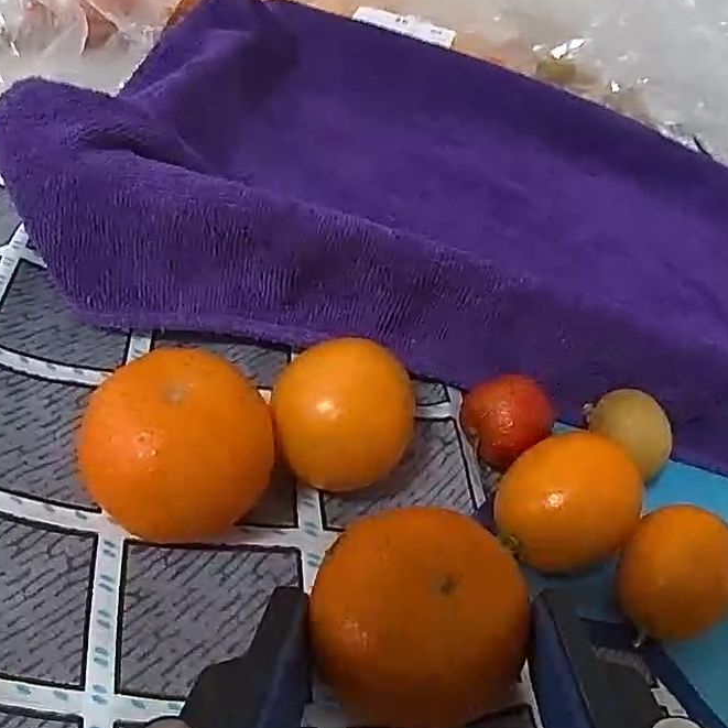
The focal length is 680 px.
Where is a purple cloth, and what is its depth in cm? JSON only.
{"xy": [293, 174], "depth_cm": 22.7}
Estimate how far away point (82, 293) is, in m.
0.150
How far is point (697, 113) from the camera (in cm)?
36.0
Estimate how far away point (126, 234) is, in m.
0.144
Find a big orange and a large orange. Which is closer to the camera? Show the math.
Big orange: pixel (341, 402), depth ≈ 13.6 cm
Large orange: pixel (415, 601), depth ≈ 10.4 cm
Compare the depths: 10.4 < 13.6
Answer: large orange
